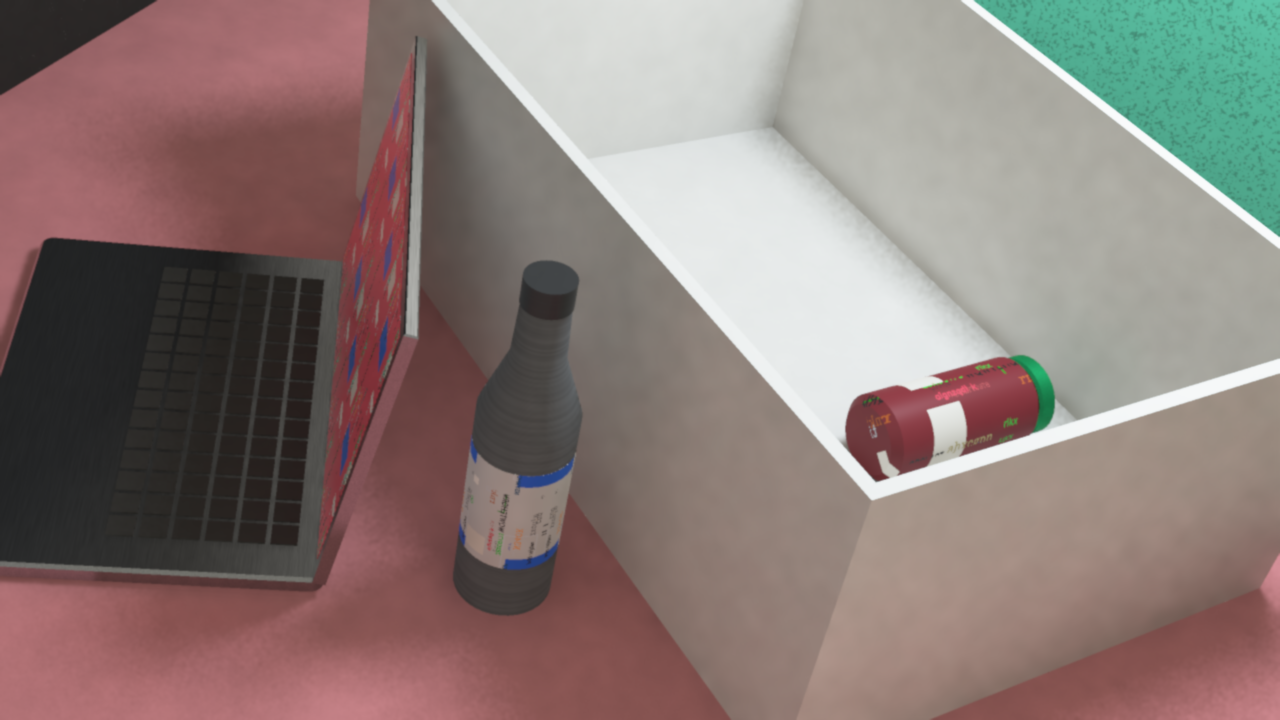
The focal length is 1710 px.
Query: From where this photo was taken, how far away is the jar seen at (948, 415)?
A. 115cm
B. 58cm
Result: A
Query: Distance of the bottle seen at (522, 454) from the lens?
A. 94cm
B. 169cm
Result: A
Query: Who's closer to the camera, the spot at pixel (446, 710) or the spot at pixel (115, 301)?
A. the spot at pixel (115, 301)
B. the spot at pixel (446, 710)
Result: B
